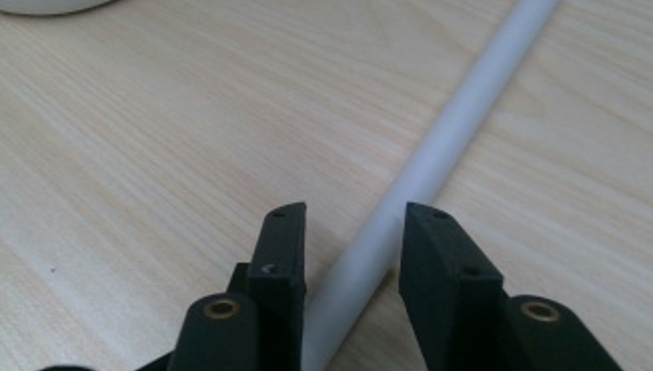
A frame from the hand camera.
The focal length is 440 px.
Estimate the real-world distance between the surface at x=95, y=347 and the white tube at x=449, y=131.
It comes to 112mm.
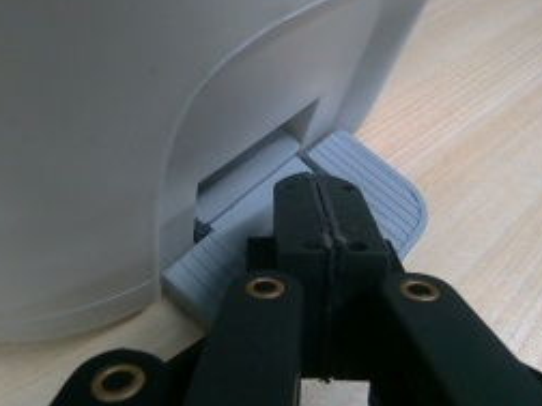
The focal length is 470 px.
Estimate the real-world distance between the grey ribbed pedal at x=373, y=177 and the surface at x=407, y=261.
It comes to 29mm.
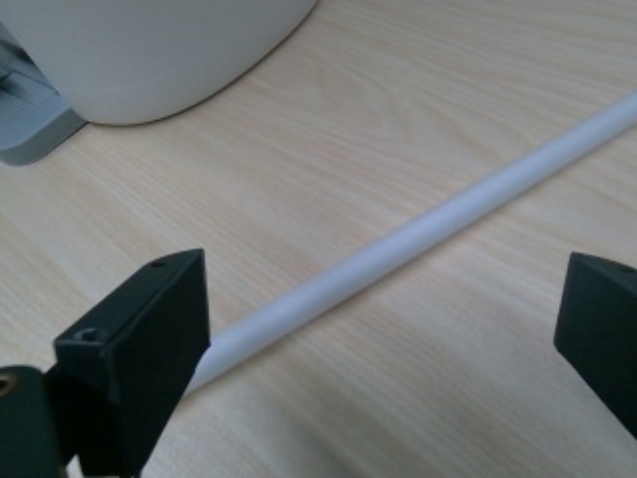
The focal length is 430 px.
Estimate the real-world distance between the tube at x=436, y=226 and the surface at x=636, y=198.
It comes to 79mm.
